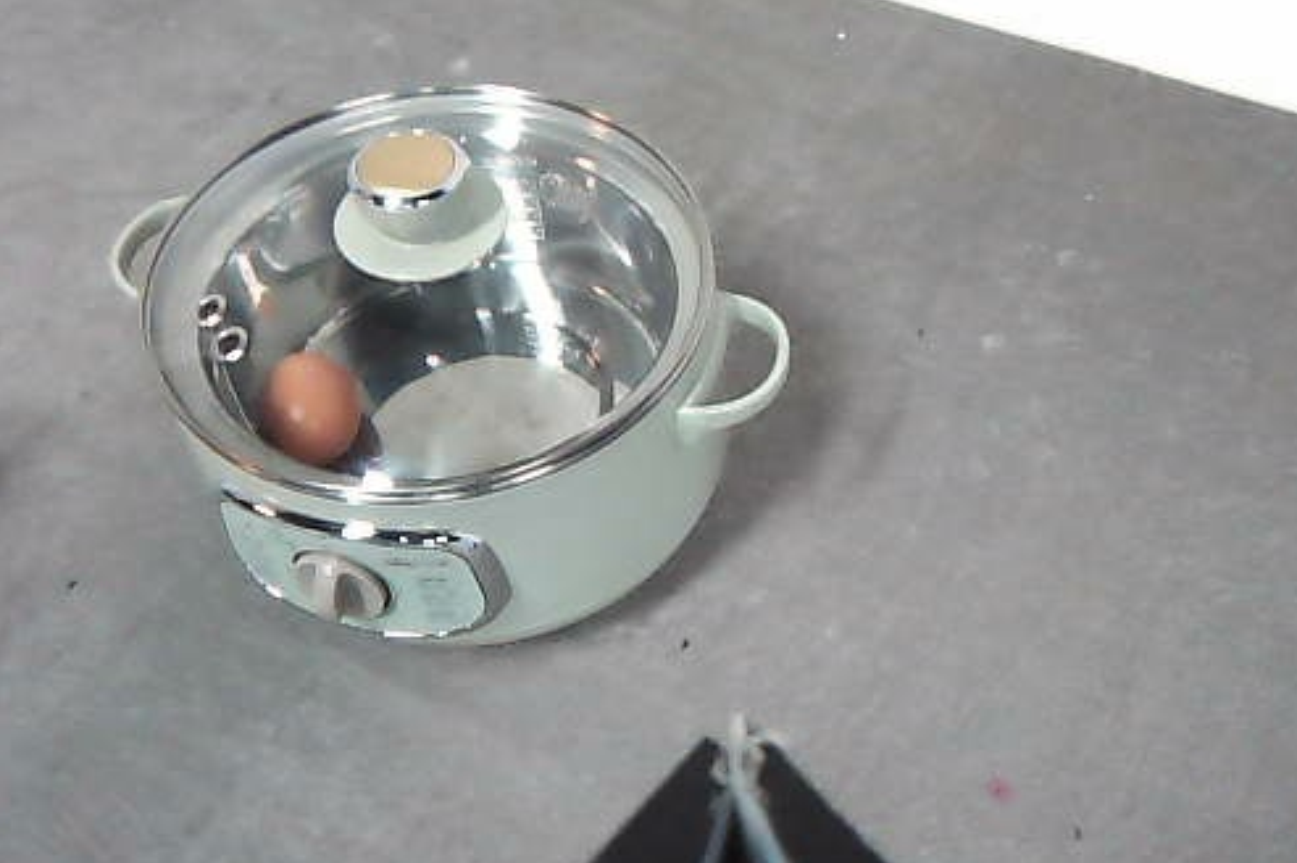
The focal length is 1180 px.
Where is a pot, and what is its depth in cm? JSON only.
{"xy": [438, 317], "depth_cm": 59.4}
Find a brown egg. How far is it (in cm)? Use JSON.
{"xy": [309, 414], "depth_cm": 53.0}
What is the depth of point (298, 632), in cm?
55.8
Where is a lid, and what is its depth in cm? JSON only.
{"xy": [372, 356], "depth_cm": 58.8}
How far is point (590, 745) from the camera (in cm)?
53.1
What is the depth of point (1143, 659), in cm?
55.5
